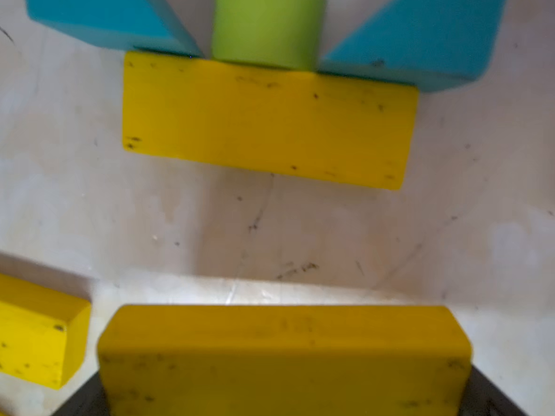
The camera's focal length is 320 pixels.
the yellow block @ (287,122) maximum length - 90 millimetres.
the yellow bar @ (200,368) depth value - 76 millimetres.
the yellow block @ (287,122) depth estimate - 98 millimetres.
